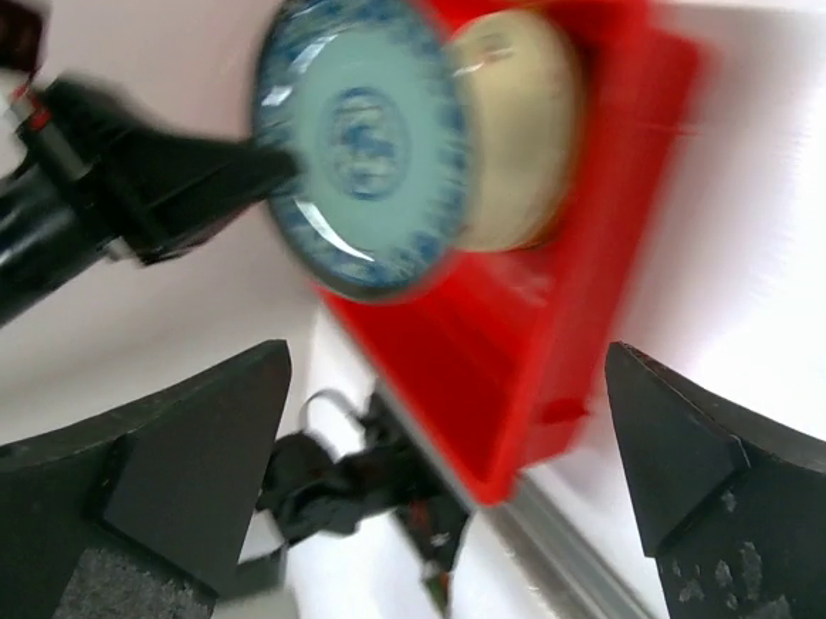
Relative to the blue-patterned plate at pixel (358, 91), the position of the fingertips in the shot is lower.
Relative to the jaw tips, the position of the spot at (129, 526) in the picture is lower.
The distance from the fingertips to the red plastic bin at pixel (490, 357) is 29.4 cm.
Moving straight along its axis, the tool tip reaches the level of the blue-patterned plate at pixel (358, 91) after 16.5 cm.
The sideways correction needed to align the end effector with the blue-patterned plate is 4.8 cm left.
